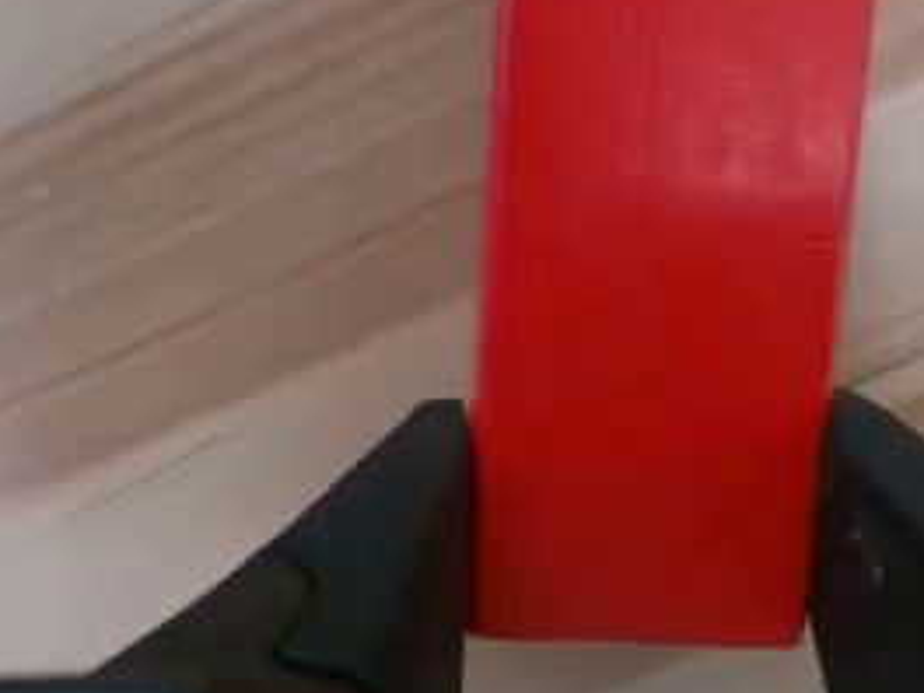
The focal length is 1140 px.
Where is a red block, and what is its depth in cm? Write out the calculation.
Position in the image: (673, 215)
Endpoints: (484, 279), (837, 305)
Size in pixels = sqrt((837 - 484)^2 + (305 - 279)^2) = 354 px
True size ≈ 2.9 cm
Depth = focal length * true size / size in pixels = 1140 * 2.9 / 354 = 9.3 cm
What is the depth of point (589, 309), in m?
0.09
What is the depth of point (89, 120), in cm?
10.9
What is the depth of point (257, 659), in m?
0.06
